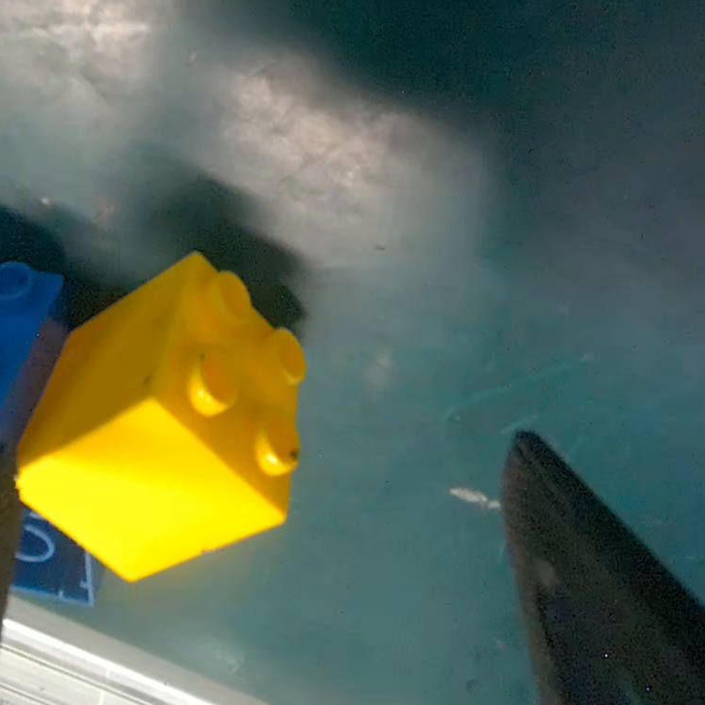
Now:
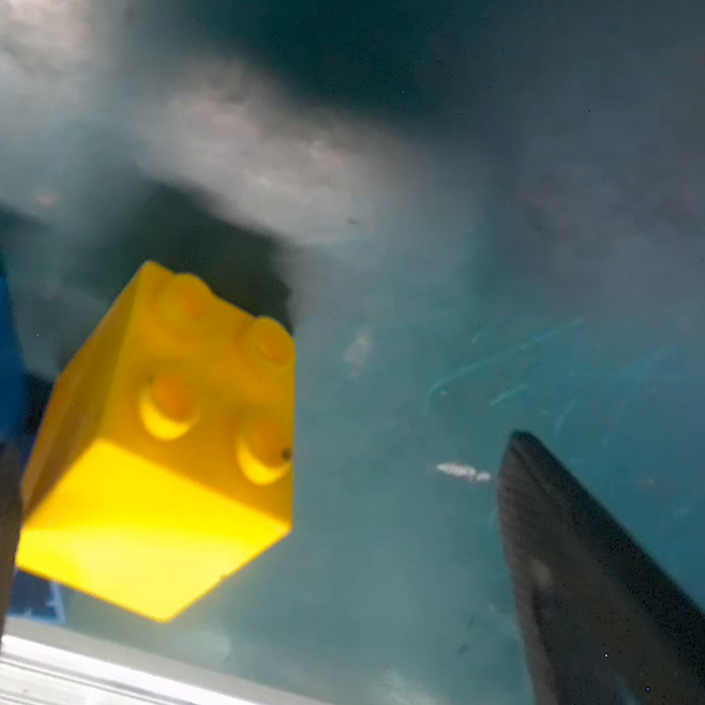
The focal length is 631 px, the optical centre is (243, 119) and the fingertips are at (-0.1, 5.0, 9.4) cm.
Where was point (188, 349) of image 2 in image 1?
[226, 340]
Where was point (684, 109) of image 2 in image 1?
[690, 164]
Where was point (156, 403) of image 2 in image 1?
[203, 379]
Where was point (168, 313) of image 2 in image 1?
[212, 303]
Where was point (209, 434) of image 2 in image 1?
[237, 420]
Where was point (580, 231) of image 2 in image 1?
[591, 272]
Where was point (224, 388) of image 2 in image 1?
[249, 382]
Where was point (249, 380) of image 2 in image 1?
[266, 381]
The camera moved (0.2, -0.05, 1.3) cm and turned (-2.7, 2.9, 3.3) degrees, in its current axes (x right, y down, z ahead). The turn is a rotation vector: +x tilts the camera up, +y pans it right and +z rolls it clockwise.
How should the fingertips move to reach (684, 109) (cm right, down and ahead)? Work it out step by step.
Same point in image 1: (690, 164)
Lens distortion: small
With the camera's turn undone = (690, 164) rotated by (2.7, -2.9, -3.3) degrees = (644, 109)
Disparity in x = 644 - 684 = -40 px
Pixels from centre = 644 - 243 = 401 px
Depth = (focal length * move right - pixels from centre * move ahead) / disparity = (631 * 0.2 - 401 * 1.3) / (-40) = (126.2 - 521.3) / (-40) = -395.1 / (-40) = 9.9 cm
Right of the camera = (x - centre x) * depth / focal length = (684 - 243) * 9.9 / 631 = 6.9 cm
Down from the camera = (y - centre y) * depth / focal length = (109 - 119) * 9.9 / 631 = -0.2 cm
Offset = (right, down, depth) - fingertips = (6.9, -0.2, 9.9) - (-0.1, 5.0, 9.4) = (7.0, -5.2, 0.5) cm
If I closed now, would that point be between the fingertips? no
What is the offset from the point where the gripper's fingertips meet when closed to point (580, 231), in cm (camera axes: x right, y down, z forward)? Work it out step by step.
Same point in image 1: (591, 272)
Lens distortion: small
With the camera's turn undone = (591, 272) rotated by (2.7, -2.9, -3.3) degrees = (554, 219)
Disparity in x = 554 - 580 = -26 px
Pixels from centre = 554 - 243 = 311 px
Depth = (focal length * move right - pixels from centre * move ahead) / disparity = (631 * 0.2 - 311 * 1.3) / (-26) = (126.2 - 404.3) / (-26) = -278.1 / (-26) = 10.7 cm
Right of the camera = (x - centre x) * depth / focal length = (580 - 243) * 10.7 / 631 = 5.7 cm
Down from the camera = (y - centre y) * depth / focal length = (231 - 119) * 10.7 / 631 = 1.9 cm
Offset = (right, down, depth) - fingertips = (5.7, 1.9, 10.7) - (-0.1, 5.0, 9.4) = (5.8, -3.1, 1.3) cm
If I closed now, would that point be between the fingertips? no
